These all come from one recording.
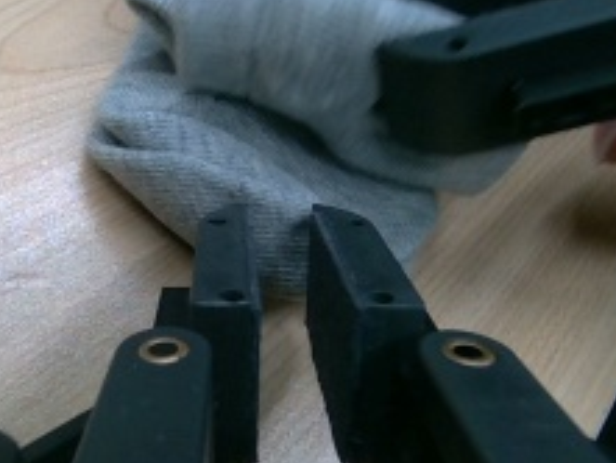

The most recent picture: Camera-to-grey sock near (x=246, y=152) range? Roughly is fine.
roughly 100 mm
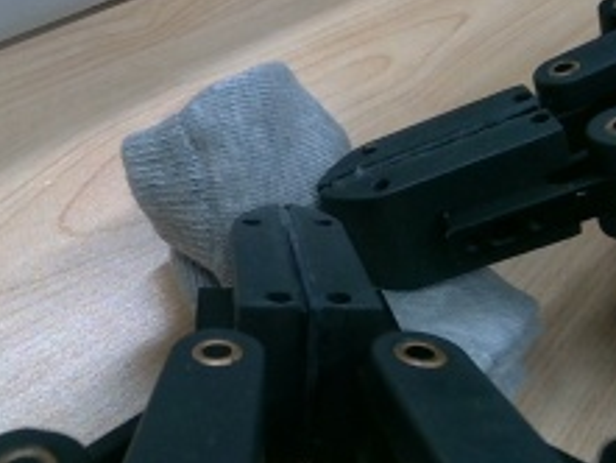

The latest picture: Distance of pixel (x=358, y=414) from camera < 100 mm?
yes
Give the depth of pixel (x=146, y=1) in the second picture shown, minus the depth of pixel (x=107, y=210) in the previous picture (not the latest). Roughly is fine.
88 mm
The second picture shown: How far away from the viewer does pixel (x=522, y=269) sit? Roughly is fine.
roughly 159 mm
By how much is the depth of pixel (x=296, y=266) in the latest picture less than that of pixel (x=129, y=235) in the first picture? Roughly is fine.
27 mm
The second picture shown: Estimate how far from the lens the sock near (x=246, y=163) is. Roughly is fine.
roughly 97 mm
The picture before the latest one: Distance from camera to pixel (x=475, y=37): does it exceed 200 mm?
no
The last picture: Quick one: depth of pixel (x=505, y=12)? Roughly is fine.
roughly 244 mm
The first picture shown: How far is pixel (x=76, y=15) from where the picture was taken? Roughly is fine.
roughly 133 mm
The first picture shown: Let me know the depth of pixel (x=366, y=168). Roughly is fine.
roughly 111 mm
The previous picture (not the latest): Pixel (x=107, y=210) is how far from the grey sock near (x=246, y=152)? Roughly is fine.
roughly 31 mm
